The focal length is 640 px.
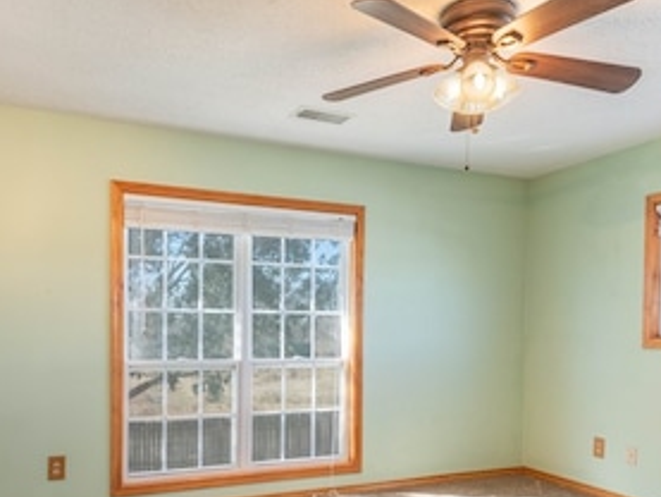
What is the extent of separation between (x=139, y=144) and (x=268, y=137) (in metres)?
0.79

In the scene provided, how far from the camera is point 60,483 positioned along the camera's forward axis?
3.49m

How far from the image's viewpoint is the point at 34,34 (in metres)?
2.80

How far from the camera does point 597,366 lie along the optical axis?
4.45m

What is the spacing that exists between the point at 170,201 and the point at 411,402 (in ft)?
7.24

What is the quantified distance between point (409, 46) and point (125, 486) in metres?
2.85

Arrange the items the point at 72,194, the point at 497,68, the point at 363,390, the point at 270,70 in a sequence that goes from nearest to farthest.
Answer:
the point at 497,68 < the point at 270,70 < the point at 72,194 < the point at 363,390

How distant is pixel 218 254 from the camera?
417cm

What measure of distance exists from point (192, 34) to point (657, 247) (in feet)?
10.2

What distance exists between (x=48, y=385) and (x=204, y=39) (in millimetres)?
2083

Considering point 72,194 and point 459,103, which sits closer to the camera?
point 459,103

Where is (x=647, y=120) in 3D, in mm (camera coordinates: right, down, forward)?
(1820, -700, 3886)

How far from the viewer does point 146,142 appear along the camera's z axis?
398 centimetres

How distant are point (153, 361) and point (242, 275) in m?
0.80

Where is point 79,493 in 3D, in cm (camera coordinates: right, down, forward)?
(-146, 143, 353)

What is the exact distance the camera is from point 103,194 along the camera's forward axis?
3823 mm

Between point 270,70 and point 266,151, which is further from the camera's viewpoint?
point 266,151

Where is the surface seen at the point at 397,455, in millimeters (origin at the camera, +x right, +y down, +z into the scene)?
(485, 1524, 4530)

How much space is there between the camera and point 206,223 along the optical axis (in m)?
4.11

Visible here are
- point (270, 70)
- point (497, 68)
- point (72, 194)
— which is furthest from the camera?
point (72, 194)

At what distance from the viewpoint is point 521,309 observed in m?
5.15

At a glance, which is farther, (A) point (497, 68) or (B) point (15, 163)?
(B) point (15, 163)

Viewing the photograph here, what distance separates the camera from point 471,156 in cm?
464
